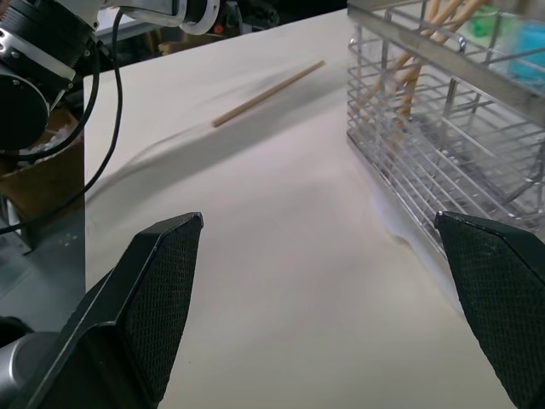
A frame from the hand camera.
Of the point at (433, 54) and the point at (370, 27), the lower depth value goes to the point at (433, 54).
Taking depth into account, the point at (94, 204) and the point at (517, 307) are 369 millimetres apart.
The distance separating the point at (351, 152) and the point at (433, 54) is roughly 184 millimetres.
The point at (517, 307) sits 66 millimetres from the camera.
In camera coordinates, the point at (351, 152) has a depth of 352 millimetres.
Measured from the camera, the point at (94, 204) is 351 millimetres away.
Relative to the camera, the point at (472, 223) sits at a depth of 83 millimetres.
A straight line from the point at (472, 223) to the point at (64, 77) would be 315 millimetres long.
